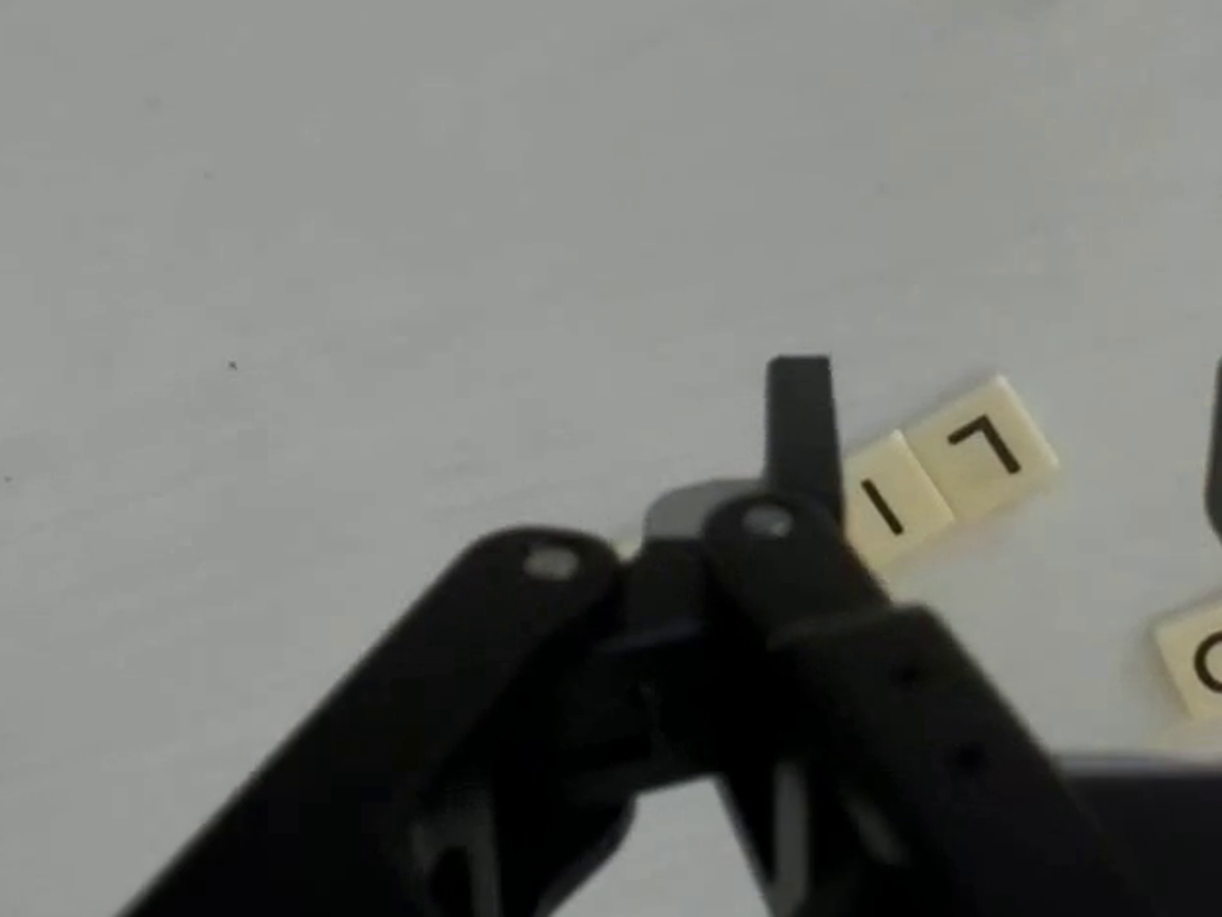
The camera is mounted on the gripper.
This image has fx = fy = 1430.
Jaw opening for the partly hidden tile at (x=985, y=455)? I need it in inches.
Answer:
0.7 inches
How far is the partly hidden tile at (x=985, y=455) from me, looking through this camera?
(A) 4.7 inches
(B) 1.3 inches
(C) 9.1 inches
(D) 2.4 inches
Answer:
(C) 9.1 inches
